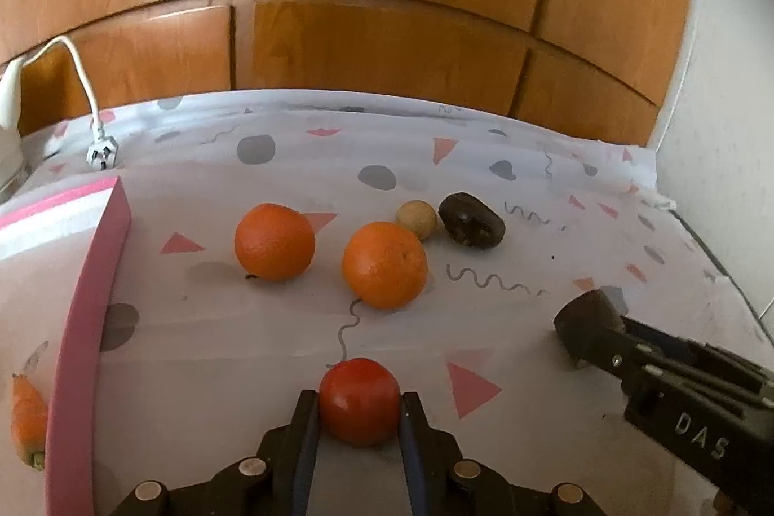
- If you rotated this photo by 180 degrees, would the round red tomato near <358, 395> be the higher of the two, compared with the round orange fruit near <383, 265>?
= yes
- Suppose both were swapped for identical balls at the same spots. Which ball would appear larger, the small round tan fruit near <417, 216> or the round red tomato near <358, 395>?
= the round red tomato
